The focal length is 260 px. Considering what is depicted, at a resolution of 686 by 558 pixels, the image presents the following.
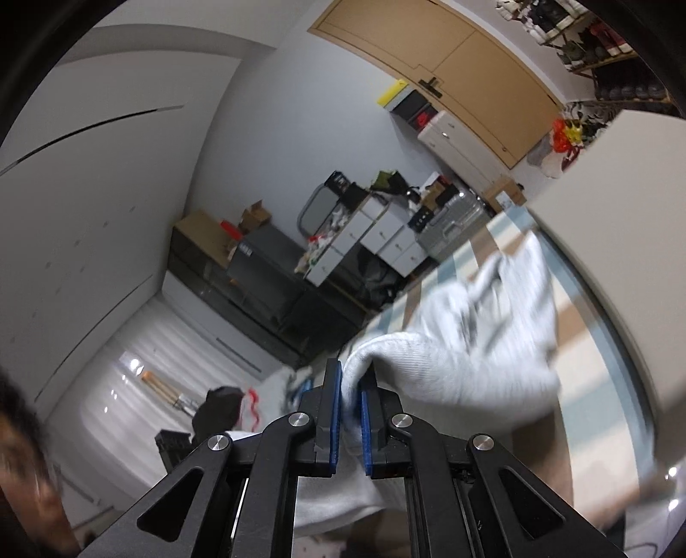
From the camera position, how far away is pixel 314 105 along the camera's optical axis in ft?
5.560

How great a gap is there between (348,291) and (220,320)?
1637mm

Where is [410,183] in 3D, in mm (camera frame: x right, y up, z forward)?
(467, 904, 1917)

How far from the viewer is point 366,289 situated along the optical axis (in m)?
2.210

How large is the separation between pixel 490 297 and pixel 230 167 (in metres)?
2.644

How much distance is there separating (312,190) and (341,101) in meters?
0.820

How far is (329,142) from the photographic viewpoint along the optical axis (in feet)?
6.128

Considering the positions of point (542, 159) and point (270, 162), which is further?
point (270, 162)

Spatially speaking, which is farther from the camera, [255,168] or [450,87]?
[255,168]

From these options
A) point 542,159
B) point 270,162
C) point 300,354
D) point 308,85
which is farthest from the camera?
point 300,354

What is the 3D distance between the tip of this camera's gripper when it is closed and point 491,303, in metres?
0.255

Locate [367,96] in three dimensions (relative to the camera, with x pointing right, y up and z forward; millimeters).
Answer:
(124, 1519, 1573)

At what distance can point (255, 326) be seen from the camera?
2.761 metres

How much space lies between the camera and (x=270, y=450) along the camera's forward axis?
62 millimetres

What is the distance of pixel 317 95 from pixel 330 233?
1.162 m

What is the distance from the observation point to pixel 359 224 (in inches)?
71.04

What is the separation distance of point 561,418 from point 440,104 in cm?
203.4

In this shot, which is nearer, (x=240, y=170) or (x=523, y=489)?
(x=523, y=489)

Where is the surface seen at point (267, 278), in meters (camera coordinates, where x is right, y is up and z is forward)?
(-0.741, 0.183, 2.280)

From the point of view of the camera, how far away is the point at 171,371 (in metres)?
2.619

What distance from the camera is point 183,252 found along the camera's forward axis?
2449 mm

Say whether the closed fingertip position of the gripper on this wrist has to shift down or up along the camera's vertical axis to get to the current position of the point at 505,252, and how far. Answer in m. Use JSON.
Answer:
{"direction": "up", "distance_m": 0.128}

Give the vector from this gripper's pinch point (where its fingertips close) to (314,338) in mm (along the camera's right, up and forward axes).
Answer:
(-356, -346, 2447)

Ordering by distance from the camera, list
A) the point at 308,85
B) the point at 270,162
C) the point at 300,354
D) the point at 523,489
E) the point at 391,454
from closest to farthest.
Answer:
the point at 523,489 < the point at 391,454 < the point at 308,85 < the point at 270,162 < the point at 300,354

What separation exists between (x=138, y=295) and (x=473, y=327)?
143.12 inches

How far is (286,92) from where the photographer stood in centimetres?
165.9

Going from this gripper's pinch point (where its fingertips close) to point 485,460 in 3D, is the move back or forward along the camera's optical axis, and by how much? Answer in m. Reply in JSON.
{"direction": "back", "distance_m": 0.073}
